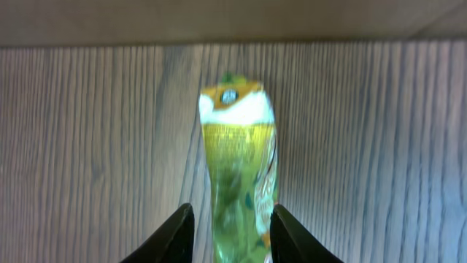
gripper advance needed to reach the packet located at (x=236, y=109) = 4.7 centimeters
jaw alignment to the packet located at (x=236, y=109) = right 0.2 centimeters, up 2.9 centimeters
